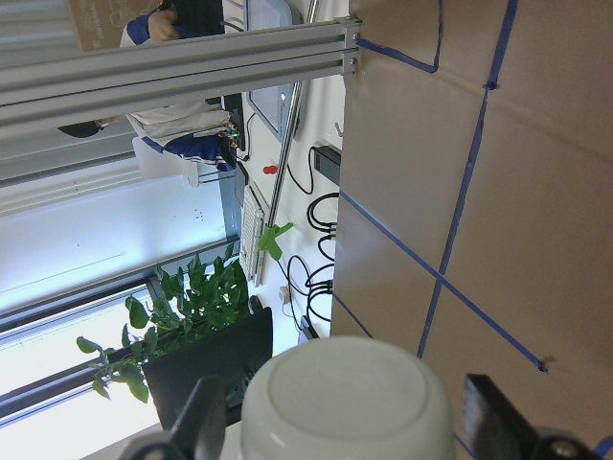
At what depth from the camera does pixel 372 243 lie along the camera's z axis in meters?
0.704

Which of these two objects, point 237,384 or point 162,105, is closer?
point 162,105

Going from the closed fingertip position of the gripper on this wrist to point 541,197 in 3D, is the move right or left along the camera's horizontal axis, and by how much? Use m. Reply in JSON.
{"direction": "right", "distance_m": 0.206}

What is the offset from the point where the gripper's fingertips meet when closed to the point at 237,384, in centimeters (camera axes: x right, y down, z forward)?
(-20.1, 35.3, 102.3)

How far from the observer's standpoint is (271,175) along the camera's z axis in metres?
1.170

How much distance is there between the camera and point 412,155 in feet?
1.829

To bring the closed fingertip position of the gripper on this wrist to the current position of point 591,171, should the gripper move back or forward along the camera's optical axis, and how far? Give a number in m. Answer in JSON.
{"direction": "forward", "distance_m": 0.208}

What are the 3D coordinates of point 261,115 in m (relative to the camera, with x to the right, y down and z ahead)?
(-0.109, -0.269, 1.047)

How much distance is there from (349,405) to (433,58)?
1.434 feet

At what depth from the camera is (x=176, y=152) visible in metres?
1.654

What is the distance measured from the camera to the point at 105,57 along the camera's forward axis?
1.436 ft

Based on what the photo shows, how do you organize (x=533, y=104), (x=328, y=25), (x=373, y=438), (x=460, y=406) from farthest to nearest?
(x=460, y=406) > (x=328, y=25) > (x=533, y=104) > (x=373, y=438)

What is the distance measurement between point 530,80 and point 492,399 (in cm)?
34.9

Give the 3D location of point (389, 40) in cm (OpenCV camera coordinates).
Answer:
(9.6, -22.5, 52.9)

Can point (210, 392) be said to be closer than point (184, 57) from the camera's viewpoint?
Yes

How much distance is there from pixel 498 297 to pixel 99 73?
48.5 centimetres

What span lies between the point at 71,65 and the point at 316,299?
0.748 m

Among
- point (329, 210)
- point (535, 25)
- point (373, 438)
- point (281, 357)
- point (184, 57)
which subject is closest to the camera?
point (373, 438)

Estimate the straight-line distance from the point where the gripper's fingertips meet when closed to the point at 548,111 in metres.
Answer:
0.339

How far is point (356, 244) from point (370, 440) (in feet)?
2.061

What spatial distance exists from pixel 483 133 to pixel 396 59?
149mm

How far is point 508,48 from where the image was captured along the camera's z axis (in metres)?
0.401

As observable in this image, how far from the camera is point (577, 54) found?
350 millimetres

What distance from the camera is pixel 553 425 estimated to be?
489mm

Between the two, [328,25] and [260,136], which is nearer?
[328,25]

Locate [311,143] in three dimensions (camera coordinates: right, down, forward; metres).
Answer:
(0.007, -0.182, 0.934)

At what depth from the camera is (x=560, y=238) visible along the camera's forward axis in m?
0.412
